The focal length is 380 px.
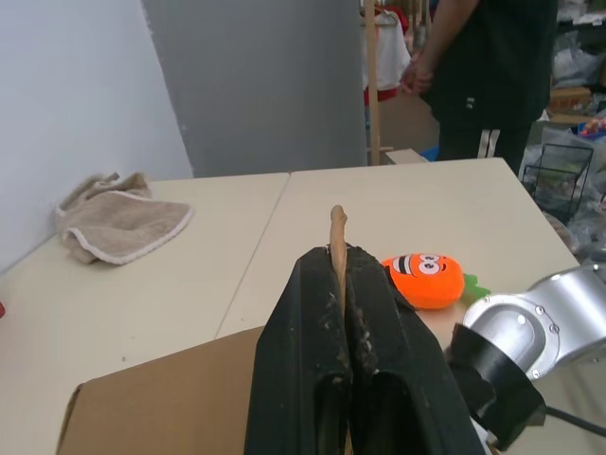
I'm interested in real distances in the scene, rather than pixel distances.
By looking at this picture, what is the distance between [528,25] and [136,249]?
0.966 meters

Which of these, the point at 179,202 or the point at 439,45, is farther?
the point at 439,45

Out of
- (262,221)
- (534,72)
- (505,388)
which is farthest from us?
(534,72)

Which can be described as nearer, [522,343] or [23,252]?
[522,343]

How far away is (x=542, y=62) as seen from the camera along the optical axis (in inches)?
34.96

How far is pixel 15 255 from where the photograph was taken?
0.571 meters

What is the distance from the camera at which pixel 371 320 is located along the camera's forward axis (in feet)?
0.206

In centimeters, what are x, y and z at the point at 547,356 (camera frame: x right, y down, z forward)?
(14.7, 7.7, 22.2)

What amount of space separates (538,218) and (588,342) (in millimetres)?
274

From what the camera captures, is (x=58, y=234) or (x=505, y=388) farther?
(x=58, y=234)

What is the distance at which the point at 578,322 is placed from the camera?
22.8 centimetres

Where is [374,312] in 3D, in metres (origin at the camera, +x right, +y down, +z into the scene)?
(0.012, 0.014, 0.065)

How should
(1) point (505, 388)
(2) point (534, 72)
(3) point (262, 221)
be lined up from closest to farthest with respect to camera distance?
(1) point (505, 388)
(3) point (262, 221)
(2) point (534, 72)

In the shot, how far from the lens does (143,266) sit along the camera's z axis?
513 mm

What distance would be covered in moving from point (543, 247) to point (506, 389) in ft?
0.836

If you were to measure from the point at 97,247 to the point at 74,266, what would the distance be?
0.190 feet

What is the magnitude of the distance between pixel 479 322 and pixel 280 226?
0.350 metres

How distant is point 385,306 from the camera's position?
2.61 inches

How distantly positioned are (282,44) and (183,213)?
0.531 meters

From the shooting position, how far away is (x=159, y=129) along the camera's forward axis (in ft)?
2.924

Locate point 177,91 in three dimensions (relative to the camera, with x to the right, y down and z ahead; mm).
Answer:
(-312, -341, 921)

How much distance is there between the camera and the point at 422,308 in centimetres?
36.3

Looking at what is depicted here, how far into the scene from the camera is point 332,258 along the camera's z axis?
80 mm
